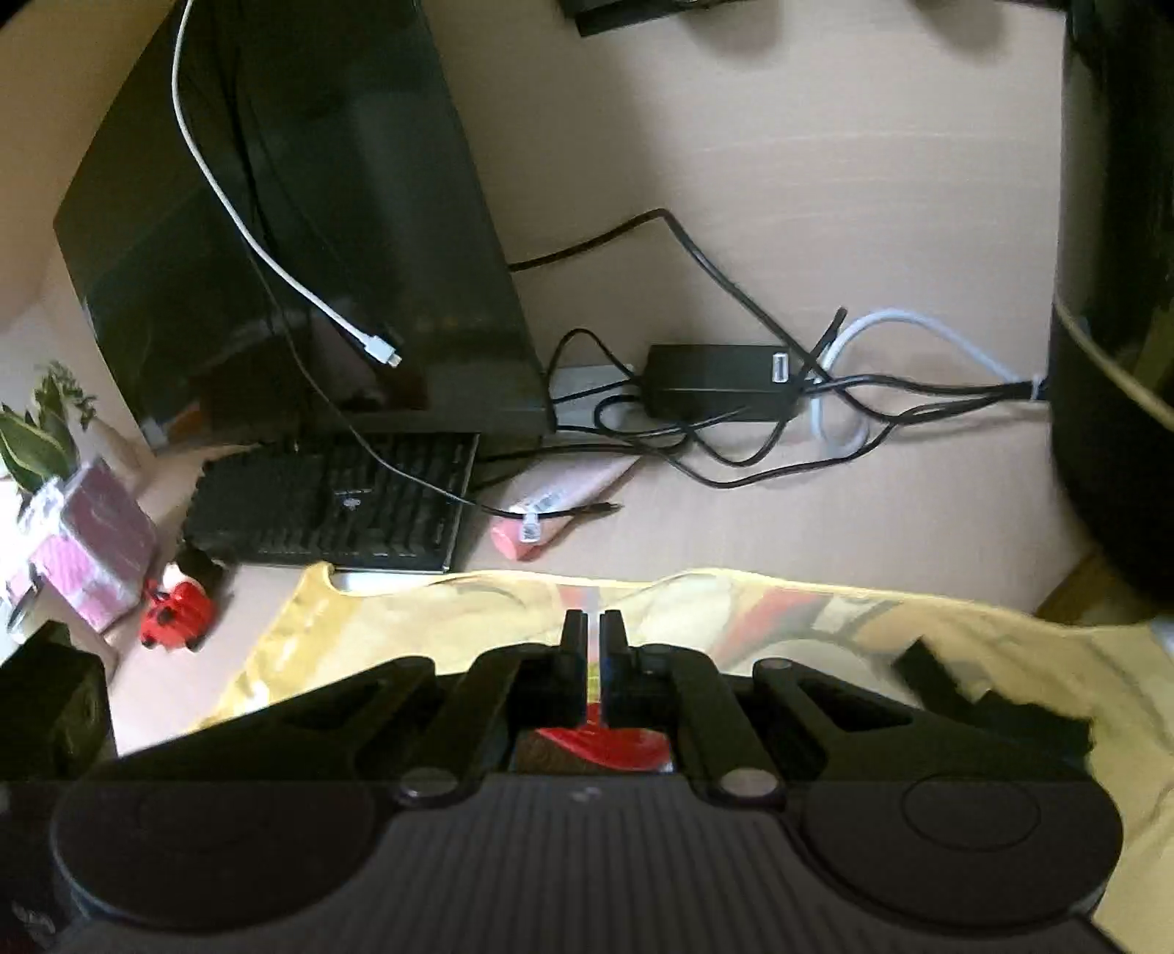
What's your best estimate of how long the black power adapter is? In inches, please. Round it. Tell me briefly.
Best guess, 4 inches.
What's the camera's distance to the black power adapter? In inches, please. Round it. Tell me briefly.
About 13 inches.
